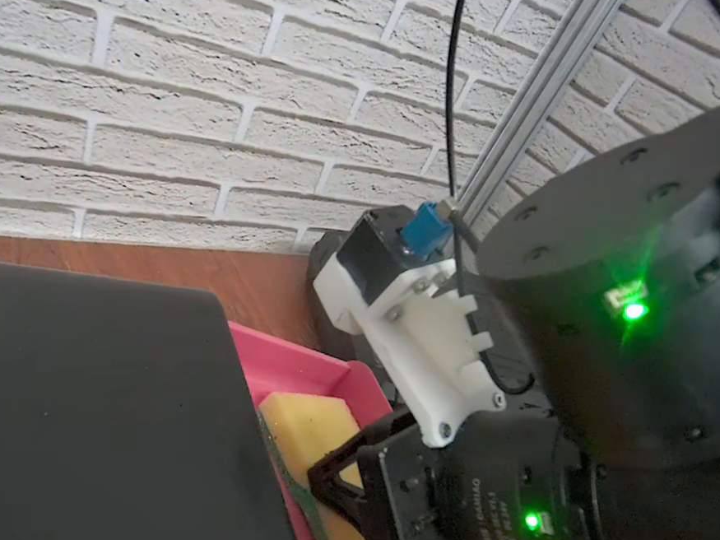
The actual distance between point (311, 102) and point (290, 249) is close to 19.7 centimetres.
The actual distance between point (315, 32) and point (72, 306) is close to 48.2 centimetres.
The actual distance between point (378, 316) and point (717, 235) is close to 13.3 centimetres.
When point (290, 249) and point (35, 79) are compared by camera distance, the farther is point (290, 249).
